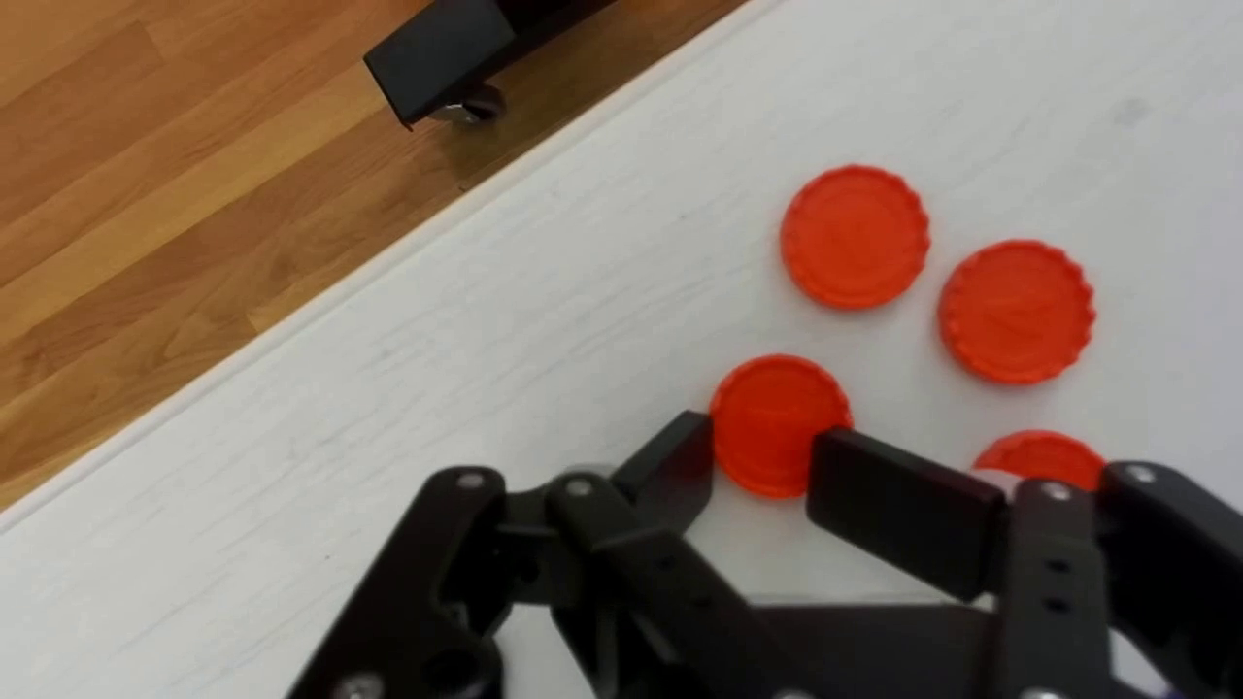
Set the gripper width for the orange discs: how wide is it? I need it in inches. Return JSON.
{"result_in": 1.3}
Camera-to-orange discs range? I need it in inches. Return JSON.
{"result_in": 6.1}
